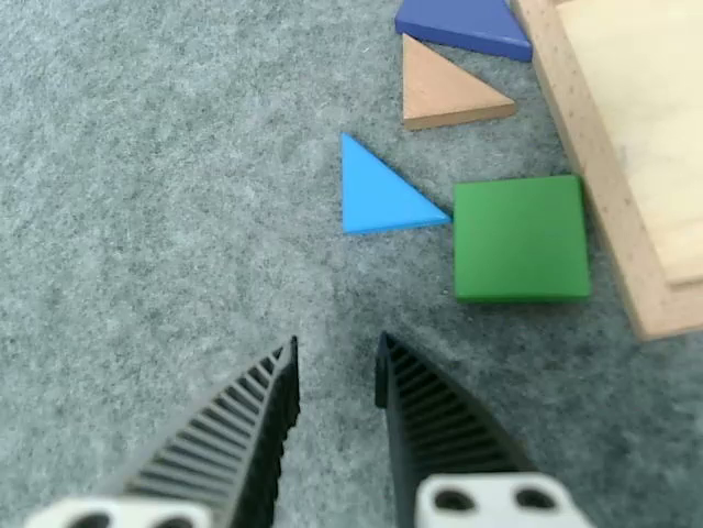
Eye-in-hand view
> does the light blue triangle @ (x=375, y=199) exceed 0.2 m in distance from the camera
nope
> How far into the scene is the tan triangle @ (x=445, y=94), counting from the camera?
0.147 m
> how far is it the tan triangle @ (x=445, y=94) to point (x=612, y=168)
0.051 m
> How far is point (x=612, y=168) from where the picture was taken?
0.129 m
> Which is the more faraway one, point (x=365, y=250) or point (x=403, y=392)?
point (x=365, y=250)
> What's the distance to point (x=35, y=95) from the camera position?
0.195 m
> What's the depth of point (x=599, y=216) in this frame?
0.128 m
> Can you tell how far point (x=432, y=232) is from the camera?
0.141 m
